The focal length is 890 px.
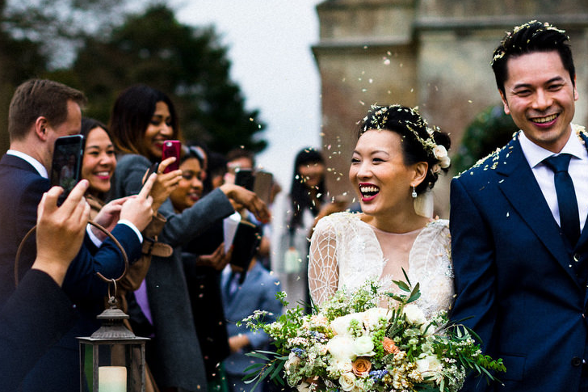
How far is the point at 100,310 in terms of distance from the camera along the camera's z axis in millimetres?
3842

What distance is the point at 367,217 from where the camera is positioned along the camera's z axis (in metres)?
4.18

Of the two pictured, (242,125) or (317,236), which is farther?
(242,125)

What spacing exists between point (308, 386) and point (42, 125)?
1.56 m

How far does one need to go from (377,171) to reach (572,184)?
2.67 feet

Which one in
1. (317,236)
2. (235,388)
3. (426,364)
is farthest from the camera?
(235,388)

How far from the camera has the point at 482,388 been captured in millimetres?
3437

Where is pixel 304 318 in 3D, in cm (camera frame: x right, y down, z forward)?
(4, 49, 356)

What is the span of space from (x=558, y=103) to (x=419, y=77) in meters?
15.7

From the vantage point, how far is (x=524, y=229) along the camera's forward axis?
138 inches

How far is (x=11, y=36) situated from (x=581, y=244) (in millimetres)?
14816

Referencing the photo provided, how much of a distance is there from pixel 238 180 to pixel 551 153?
2.33 meters

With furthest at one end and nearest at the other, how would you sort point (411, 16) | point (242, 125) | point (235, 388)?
point (242, 125), point (411, 16), point (235, 388)

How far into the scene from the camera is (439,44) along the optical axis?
742 inches

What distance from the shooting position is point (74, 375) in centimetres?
370

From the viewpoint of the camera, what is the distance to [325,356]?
3.38 meters

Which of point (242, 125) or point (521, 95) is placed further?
point (242, 125)

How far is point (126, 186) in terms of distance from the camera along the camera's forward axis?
4.90m

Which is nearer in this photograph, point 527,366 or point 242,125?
point 527,366

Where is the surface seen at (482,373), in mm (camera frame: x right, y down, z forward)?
(717, 677, 3449)

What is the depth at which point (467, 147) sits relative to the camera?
13.9 m

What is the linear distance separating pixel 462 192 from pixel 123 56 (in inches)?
1085

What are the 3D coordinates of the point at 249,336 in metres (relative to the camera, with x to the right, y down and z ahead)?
(-0.42, 1.33, 8.41)
